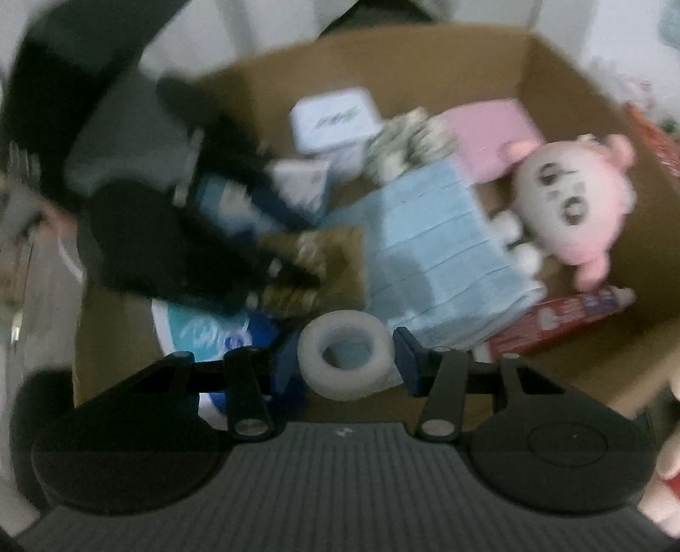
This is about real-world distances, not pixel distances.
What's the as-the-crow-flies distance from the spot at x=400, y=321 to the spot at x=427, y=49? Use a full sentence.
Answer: The estimated distance from the spot at x=427, y=49 to the spot at x=400, y=321 is 24.5 cm.
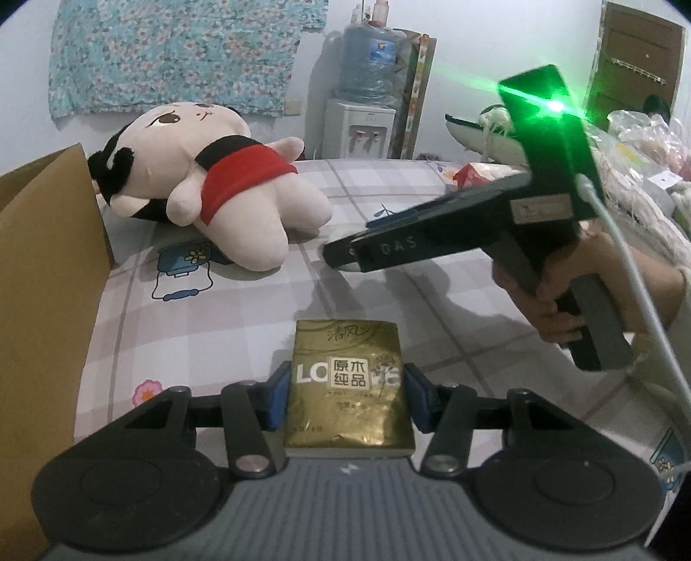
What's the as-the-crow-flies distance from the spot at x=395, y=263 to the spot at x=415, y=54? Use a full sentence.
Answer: The estimated distance from the spot at x=415, y=54 to the spot at x=395, y=263 is 169.8 cm.
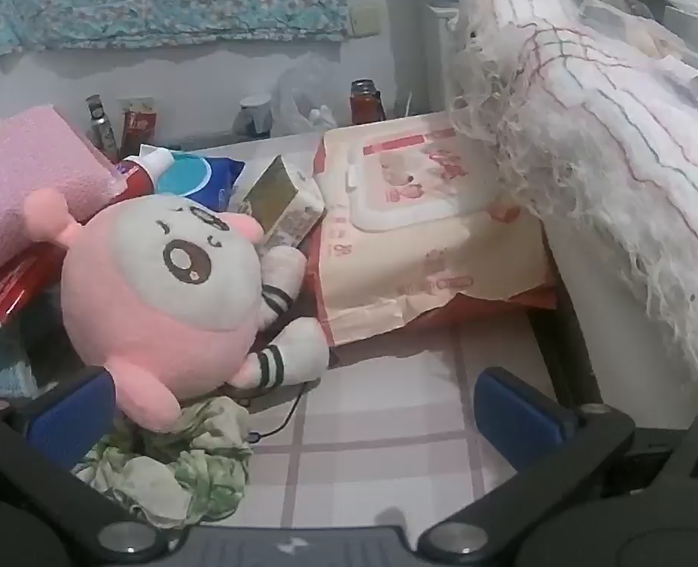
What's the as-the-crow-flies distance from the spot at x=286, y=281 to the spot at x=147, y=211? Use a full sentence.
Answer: The estimated distance from the spot at x=147, y=211 to the spot at x=286, y=281 is 7.4 cm.
